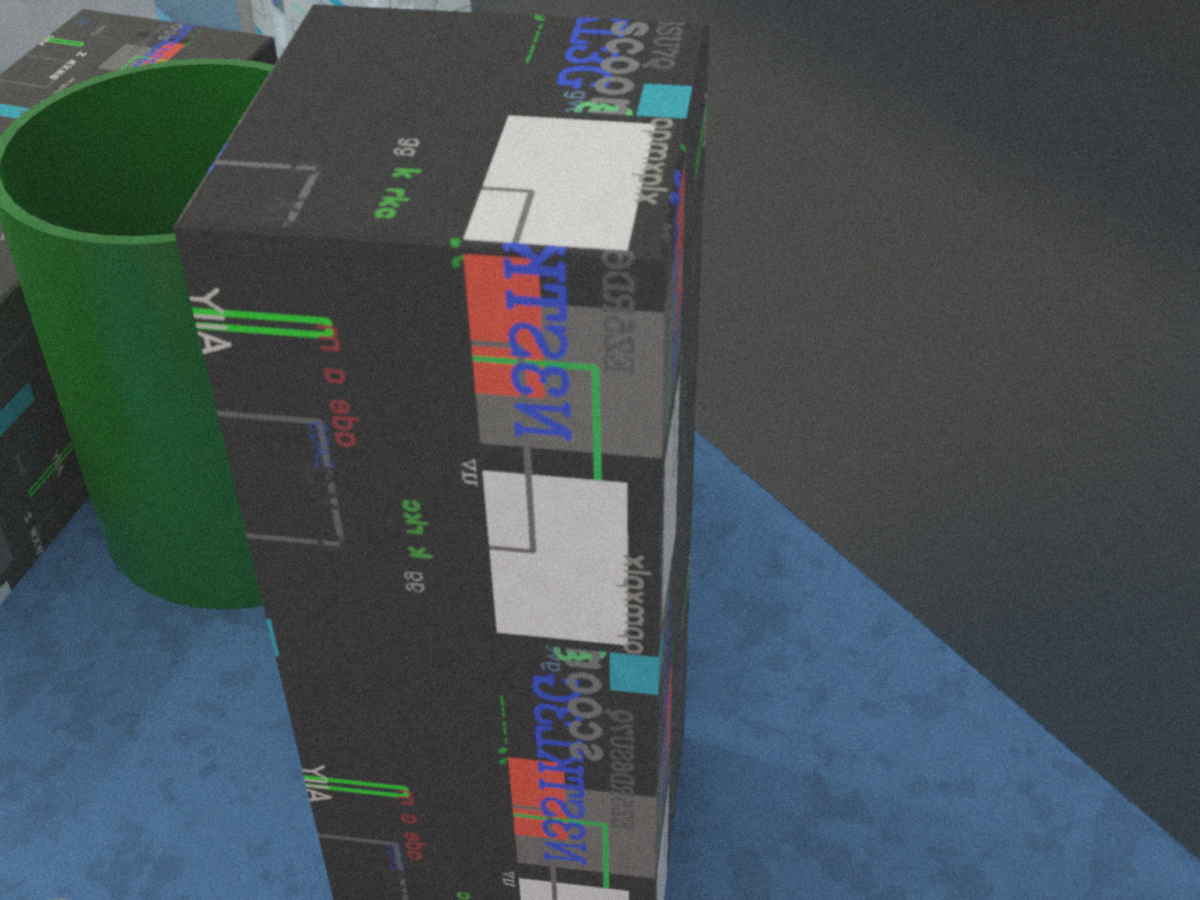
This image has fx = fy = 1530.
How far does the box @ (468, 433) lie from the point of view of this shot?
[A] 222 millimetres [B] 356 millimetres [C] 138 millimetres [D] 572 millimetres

[A] 222 millimetres

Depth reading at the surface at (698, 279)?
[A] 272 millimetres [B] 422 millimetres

[A] 272 millimetres

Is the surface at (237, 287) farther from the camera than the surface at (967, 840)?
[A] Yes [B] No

[B] No

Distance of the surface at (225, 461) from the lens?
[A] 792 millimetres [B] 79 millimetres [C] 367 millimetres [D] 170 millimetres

[C] 367 millimetres

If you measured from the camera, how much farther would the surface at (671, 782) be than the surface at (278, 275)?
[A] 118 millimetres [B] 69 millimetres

[A] 118 millimetres

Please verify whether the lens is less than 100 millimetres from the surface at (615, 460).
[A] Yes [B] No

[B] No

